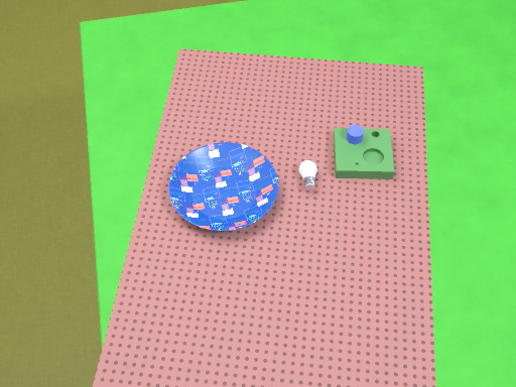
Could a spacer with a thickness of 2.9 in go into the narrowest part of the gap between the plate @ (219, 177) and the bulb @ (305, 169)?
no
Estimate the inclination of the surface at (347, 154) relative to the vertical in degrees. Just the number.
90
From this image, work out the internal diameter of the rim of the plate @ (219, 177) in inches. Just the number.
6.4
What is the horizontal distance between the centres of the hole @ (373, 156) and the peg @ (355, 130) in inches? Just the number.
1.8
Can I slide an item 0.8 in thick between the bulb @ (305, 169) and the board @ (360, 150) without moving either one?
yes
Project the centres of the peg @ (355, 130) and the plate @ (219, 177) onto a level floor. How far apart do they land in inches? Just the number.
8.9
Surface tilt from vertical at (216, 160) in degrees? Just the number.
59
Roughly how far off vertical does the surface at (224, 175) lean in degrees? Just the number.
90
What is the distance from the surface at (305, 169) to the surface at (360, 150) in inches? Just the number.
3.8
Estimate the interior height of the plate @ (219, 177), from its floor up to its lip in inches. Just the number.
0.8
